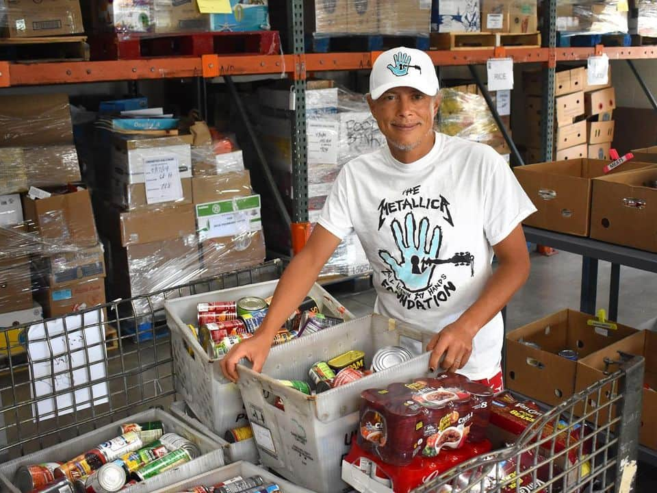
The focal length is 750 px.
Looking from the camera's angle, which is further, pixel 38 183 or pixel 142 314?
pixel 38 183

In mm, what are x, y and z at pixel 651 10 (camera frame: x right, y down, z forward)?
(2877, -2098, 6668)

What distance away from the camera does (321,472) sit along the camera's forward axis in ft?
4.78

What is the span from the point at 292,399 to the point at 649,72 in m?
7.72

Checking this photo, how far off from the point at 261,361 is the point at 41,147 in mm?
2817

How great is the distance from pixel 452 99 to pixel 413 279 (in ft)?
13.2

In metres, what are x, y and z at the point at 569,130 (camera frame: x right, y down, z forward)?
(2.10, -1.01, 6.56)

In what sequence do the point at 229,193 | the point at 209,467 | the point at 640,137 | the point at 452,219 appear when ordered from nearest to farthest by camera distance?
the point at 209,467 → the point at 452,219 → the point at 229,193 → the point at 640,137

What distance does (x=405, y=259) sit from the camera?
202cm

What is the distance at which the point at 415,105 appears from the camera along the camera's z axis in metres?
1.91

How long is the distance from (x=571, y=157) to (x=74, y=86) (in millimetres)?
4225

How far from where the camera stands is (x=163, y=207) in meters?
4.38

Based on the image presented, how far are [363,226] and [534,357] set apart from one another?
1297 mm

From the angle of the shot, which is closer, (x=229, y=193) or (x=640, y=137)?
(x=229, y=193)

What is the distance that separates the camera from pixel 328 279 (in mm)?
5106

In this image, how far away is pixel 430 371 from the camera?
159 centimetres

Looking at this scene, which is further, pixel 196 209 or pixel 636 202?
pixel 196 209

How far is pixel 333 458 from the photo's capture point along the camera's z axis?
4.77 feet

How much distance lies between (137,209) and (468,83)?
129 inches

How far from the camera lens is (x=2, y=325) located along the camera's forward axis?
4.05 metres

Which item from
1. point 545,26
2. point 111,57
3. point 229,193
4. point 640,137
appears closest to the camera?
point 111,57

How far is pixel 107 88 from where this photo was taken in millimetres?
5808

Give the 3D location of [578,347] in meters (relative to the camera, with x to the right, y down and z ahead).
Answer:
(1.11, 0.45, 3.34)
